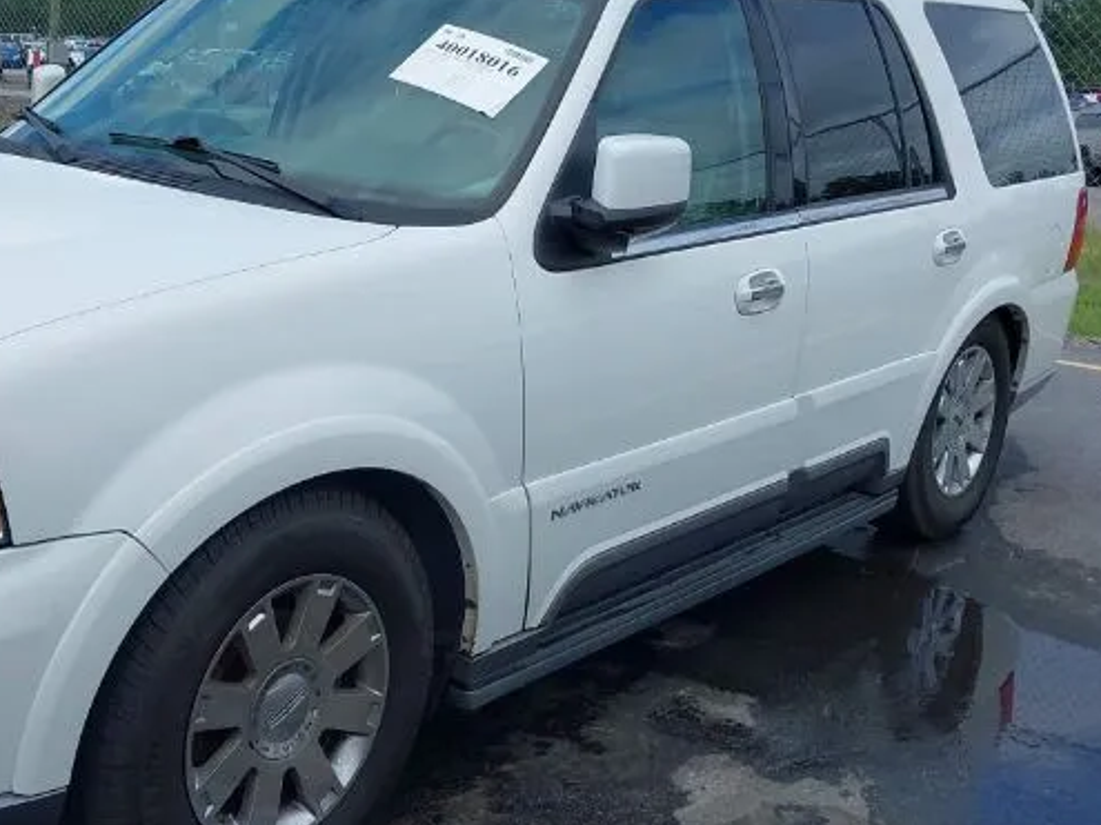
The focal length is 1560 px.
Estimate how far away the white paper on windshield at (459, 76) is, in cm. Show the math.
Edge pixels: (389, 78), (548, 60)
True span ≈ 37.0 cm
Span in pixels = sqrt((548 - 389)^2 + (78 - 60)^2) = 160 px
Distance = focal length * true span / span in pixels = 1560 * 37.0 / 160 = 360.8 cm
